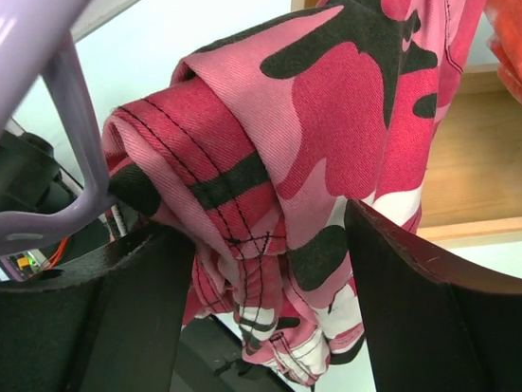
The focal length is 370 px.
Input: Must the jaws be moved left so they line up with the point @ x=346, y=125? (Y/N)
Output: N
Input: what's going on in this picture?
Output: a gripper with two dark fingers is at a bunched-up pink, white and dark green camo cloth, with a purple curved plastic piece on the left and a wooden surface on the right.
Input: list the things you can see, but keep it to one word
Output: fabric
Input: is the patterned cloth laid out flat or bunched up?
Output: it's bunched up, with lots of folds in it.
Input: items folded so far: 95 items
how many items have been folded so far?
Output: 95 items
